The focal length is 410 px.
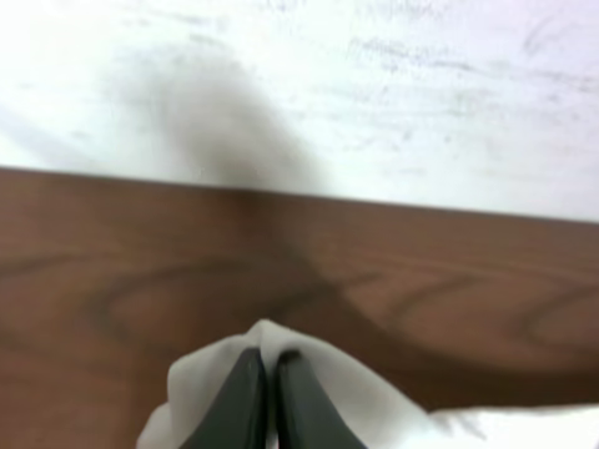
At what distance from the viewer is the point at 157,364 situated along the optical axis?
0.247 m

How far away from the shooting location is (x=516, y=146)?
0.297 m

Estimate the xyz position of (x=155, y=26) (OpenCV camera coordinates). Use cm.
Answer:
(-7.4, -10.1, 20.2)

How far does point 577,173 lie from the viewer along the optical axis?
1.081ft

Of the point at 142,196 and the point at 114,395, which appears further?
the point at 142,196

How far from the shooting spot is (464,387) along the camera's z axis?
0.290 m

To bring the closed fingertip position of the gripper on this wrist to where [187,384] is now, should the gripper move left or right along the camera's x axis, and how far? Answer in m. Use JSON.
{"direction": "left", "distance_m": 0.034}

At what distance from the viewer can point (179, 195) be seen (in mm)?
310

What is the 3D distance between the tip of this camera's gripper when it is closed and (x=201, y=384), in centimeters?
6.5

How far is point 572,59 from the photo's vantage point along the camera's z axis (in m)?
0.233

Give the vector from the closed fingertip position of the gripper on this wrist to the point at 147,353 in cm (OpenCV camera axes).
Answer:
(-8.9, 4.8, 15.4)

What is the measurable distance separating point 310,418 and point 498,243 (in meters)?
0.347

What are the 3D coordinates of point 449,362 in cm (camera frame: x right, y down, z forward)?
(10.7, 9.9, 29.7)

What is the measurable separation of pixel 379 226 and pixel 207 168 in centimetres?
14.8

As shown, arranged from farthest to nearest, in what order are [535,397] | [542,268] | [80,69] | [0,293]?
[542,268] → [535,397] → [0,293] → [80,69]

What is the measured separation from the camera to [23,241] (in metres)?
0.263

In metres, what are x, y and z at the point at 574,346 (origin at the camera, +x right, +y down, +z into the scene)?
(0.216, 0.096, 0.330)

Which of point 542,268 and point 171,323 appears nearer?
point 171,323

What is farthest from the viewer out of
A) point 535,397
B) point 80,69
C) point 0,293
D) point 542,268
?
point 542,268

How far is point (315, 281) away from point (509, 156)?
17.0cm

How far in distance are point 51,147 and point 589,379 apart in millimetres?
432

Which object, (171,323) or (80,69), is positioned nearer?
(80,69)

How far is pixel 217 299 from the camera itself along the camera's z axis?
0.277 metres

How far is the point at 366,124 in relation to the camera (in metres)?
0.270

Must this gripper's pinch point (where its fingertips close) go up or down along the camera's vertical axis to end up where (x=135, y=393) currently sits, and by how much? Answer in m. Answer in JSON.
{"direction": "down", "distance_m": 0.068}

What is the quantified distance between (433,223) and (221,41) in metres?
0.234

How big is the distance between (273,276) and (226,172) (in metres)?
0.087
